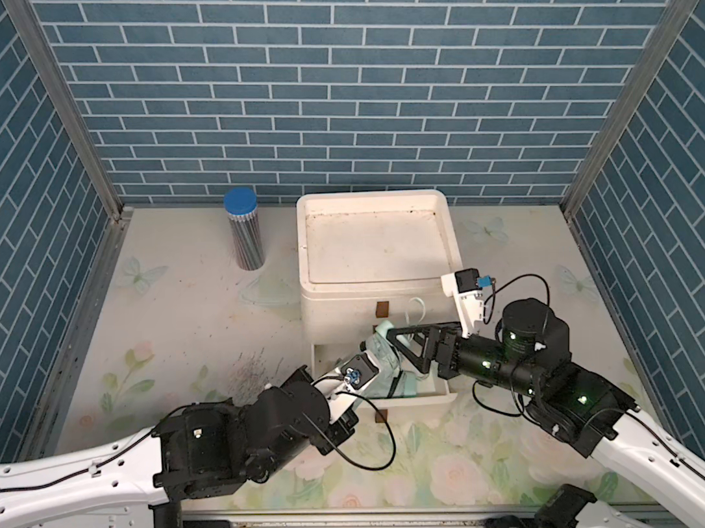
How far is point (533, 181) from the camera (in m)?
1.225
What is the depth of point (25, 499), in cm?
42.9
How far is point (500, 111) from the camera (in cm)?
106.5
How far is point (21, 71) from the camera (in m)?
0.899
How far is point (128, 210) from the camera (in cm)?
124.7
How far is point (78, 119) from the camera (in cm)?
104.6
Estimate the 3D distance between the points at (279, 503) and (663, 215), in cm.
90.1
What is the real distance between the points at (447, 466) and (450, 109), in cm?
72.5
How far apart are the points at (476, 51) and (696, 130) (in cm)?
41.8
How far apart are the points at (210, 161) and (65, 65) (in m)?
0.351
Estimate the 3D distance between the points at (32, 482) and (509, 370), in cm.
52.3
